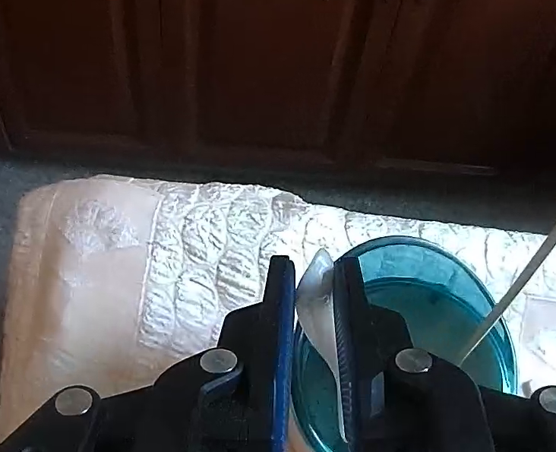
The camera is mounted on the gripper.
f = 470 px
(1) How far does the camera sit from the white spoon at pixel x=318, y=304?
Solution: 0.126 meters.
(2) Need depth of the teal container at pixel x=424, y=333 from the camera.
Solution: 0.246 meters.
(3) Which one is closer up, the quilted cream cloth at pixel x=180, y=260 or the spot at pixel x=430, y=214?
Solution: The quilted cream cloth at pixel x=180, y=260.
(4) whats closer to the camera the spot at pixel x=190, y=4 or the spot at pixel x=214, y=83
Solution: The spot at pixel x=190, y=4.
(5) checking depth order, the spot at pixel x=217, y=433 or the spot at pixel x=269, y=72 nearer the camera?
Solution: The spot at pixel x=217, y=433.
